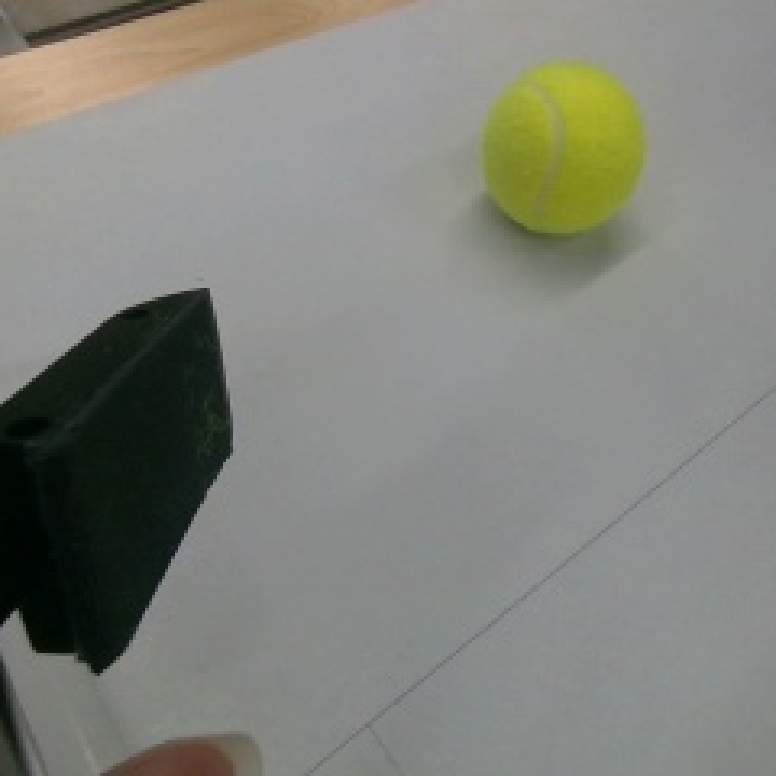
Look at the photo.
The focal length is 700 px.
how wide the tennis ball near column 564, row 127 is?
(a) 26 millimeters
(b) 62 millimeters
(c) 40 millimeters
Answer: b
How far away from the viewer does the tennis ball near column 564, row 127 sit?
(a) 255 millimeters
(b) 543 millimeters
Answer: a
